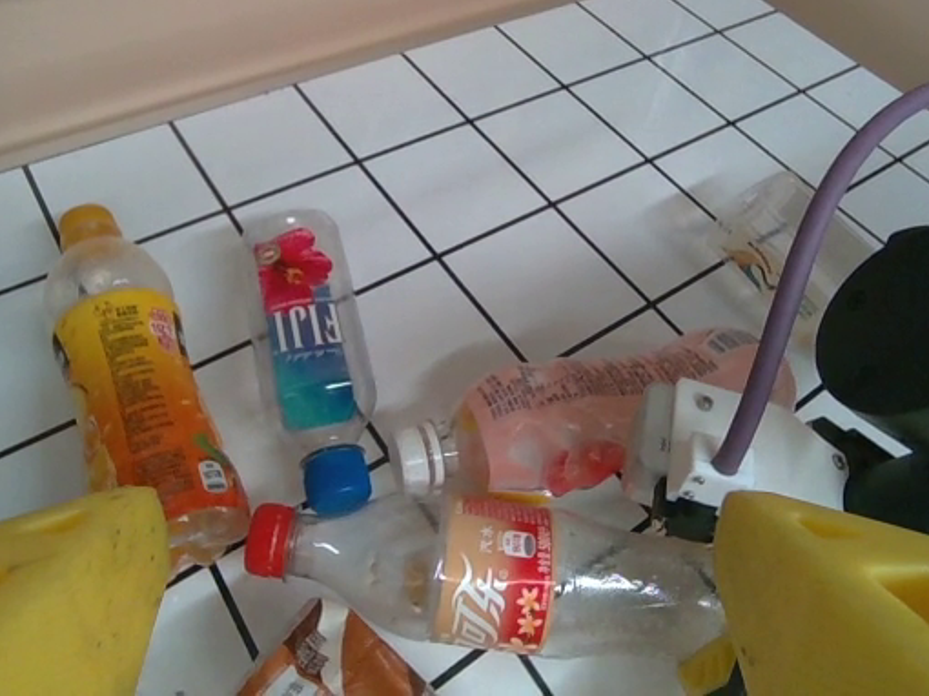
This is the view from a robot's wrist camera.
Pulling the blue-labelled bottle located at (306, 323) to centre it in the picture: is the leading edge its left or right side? right
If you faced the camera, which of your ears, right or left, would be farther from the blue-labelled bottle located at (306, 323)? left
